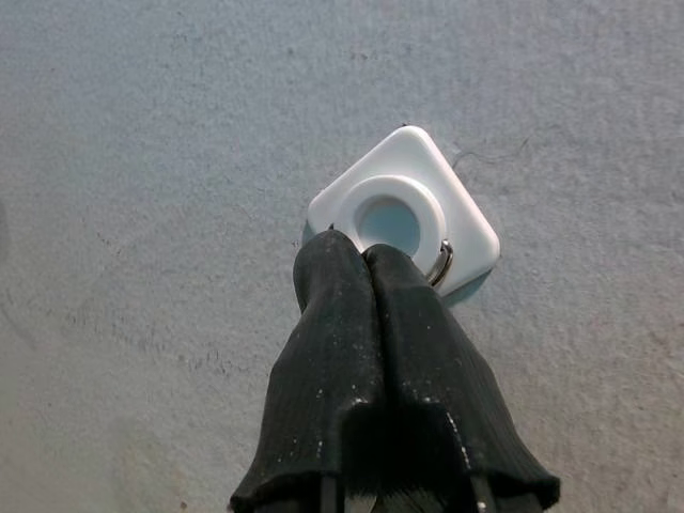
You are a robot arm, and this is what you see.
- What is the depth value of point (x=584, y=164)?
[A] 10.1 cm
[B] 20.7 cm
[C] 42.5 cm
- A
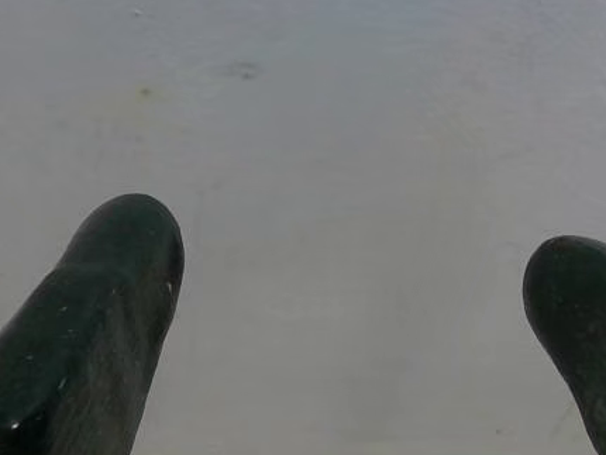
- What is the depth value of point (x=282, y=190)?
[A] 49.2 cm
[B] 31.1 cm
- A
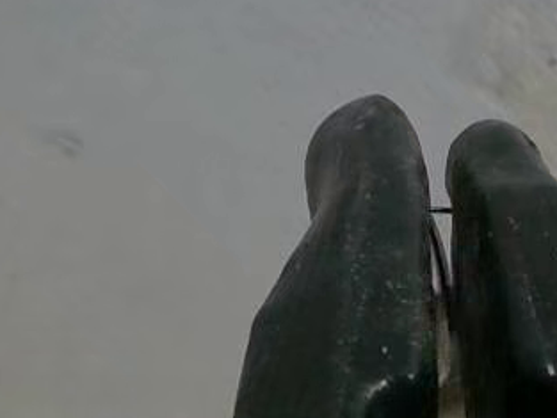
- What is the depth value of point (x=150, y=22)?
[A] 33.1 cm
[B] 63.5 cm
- A
